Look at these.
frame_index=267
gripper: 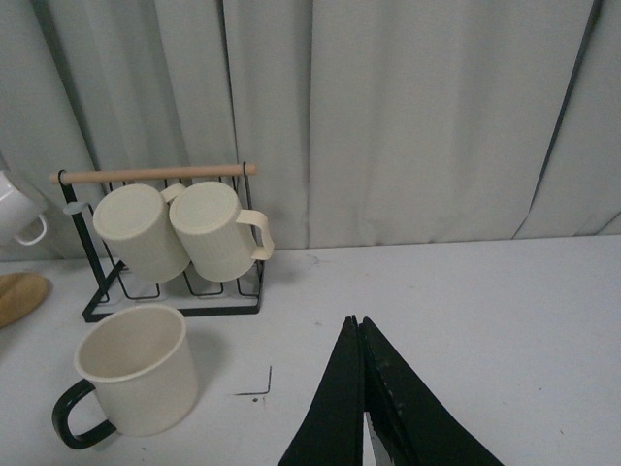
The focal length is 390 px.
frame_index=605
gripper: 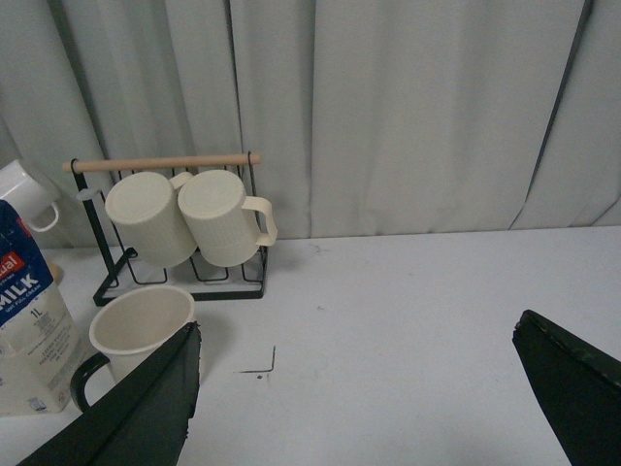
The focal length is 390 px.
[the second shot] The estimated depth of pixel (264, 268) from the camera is 55.3 cm.
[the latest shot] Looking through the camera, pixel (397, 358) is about 42.2 cm away.
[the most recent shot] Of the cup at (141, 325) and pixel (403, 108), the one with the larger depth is pixel (403, 108).
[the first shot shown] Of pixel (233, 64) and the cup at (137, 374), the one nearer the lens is the cup at (137, 374).
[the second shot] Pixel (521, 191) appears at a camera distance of 59.7 cm.
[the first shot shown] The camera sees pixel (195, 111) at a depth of 47.3 cm.
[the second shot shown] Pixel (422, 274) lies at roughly 55.5 cm from the camera.
